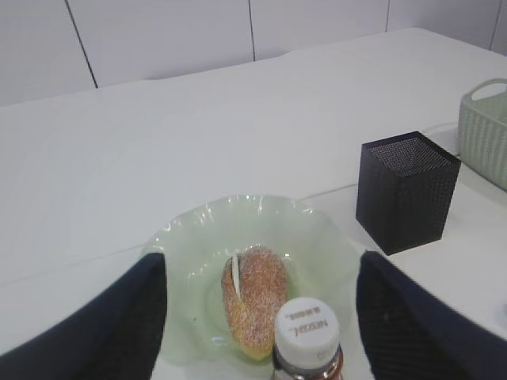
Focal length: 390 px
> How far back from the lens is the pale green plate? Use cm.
41
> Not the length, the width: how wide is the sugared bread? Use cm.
5
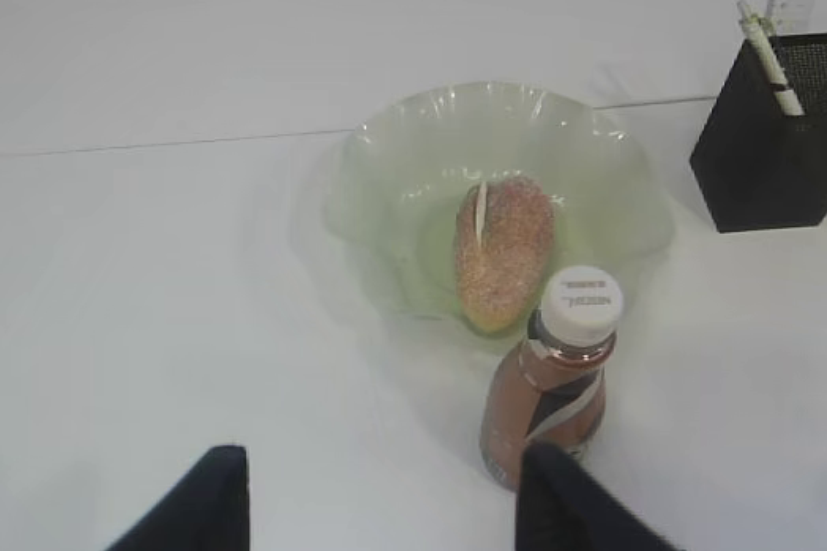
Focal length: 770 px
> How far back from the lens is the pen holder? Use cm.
46
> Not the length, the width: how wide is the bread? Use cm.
6
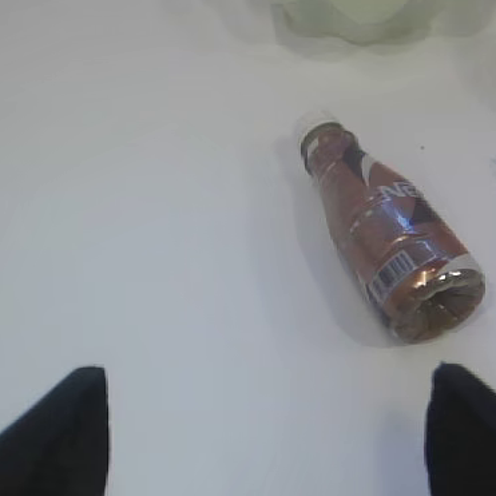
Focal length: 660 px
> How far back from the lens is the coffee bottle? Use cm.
34
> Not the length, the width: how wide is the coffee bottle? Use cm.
6
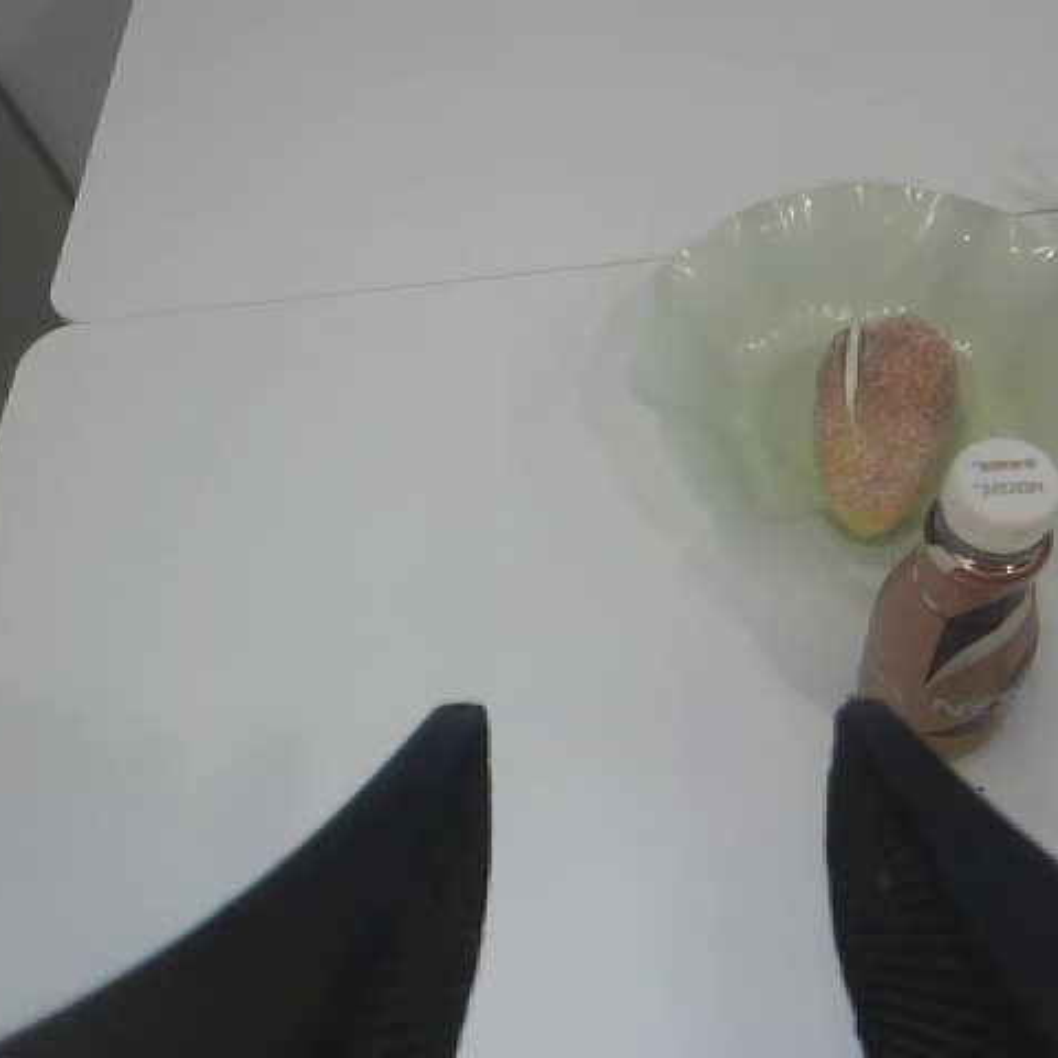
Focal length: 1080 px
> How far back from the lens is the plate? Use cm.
56
